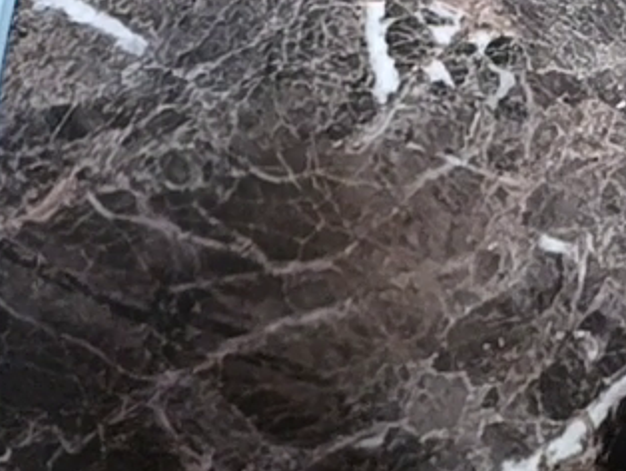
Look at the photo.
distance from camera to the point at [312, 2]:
152 mm
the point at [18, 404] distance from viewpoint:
124 mm
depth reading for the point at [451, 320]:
145 mm
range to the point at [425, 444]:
139 mm
